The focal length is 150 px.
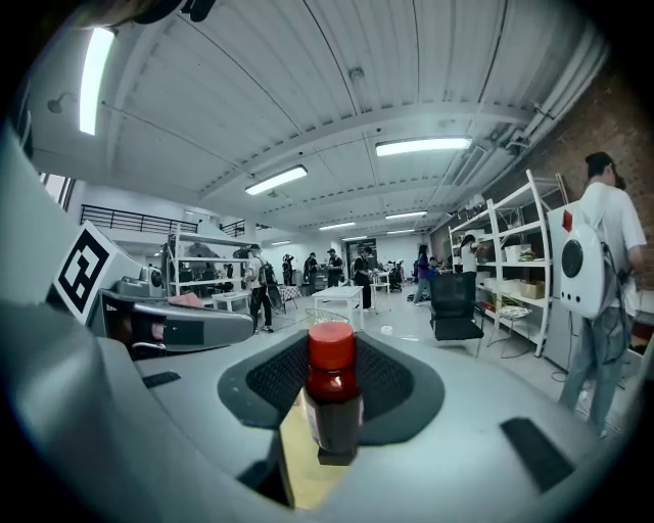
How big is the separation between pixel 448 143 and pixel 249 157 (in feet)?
9.120

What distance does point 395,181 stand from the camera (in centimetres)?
304.4

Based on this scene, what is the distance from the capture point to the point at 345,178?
2.931 m

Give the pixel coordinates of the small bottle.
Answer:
(332,399)

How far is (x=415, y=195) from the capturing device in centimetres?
365.9

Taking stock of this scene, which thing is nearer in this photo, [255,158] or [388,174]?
[255,158]

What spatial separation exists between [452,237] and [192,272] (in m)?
5.902

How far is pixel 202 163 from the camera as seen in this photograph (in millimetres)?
1883

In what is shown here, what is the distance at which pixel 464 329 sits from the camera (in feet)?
3.876

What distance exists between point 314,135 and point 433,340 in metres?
3.236

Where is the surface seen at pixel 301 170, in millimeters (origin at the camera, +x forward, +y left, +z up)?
(1971, 408, 1199)

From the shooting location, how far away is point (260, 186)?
2.290 m

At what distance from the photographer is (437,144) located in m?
1.376

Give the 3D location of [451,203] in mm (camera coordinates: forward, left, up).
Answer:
(4011, -3791, 1644)

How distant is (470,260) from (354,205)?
3.258 m

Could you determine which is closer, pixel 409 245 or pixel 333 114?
pixel 333 114

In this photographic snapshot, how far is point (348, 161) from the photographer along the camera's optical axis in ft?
7.879

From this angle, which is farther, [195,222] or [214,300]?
[195,222]
